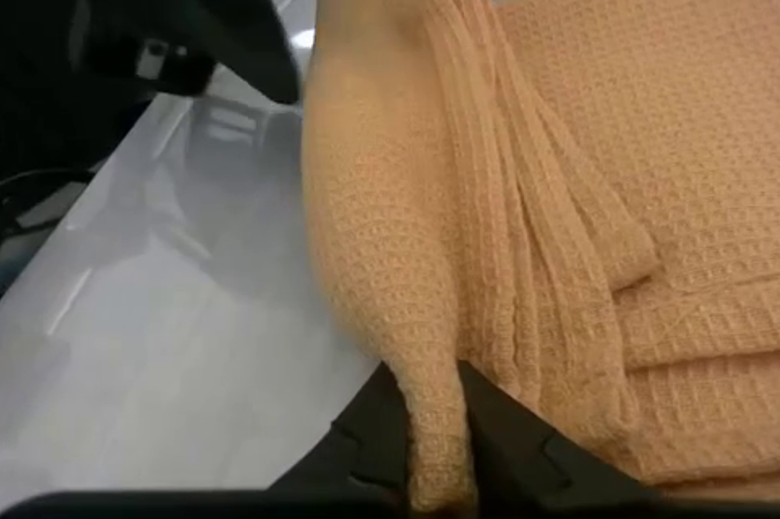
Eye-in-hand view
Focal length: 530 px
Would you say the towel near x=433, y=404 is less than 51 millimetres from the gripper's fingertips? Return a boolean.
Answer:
true
